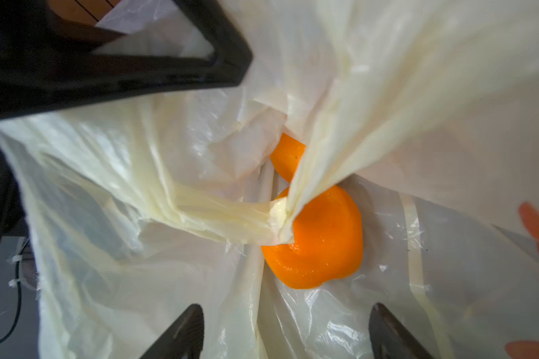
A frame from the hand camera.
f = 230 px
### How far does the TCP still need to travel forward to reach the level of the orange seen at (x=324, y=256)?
4.8 cm

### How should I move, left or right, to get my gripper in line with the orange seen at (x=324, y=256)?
right

